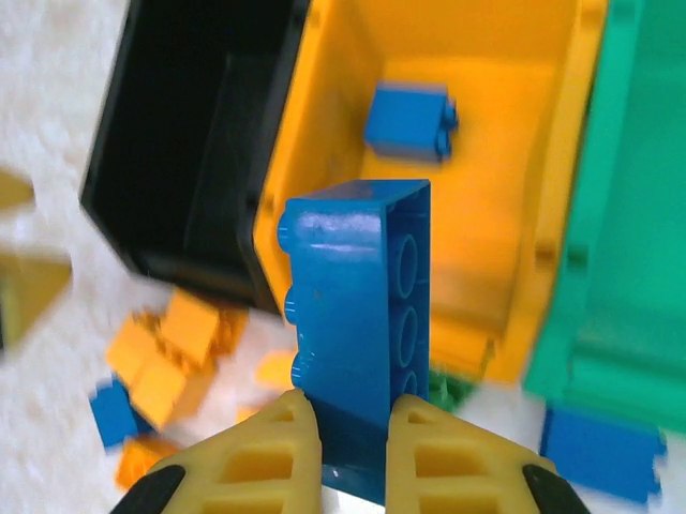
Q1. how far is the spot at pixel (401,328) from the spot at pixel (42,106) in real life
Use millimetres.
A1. 443

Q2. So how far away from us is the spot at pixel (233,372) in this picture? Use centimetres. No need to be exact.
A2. 28

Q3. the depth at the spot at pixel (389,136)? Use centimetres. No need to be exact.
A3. 22

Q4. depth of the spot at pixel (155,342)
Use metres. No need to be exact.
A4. 0.27

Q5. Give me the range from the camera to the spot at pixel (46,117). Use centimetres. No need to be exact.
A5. 38

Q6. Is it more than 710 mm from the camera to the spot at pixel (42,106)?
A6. No.

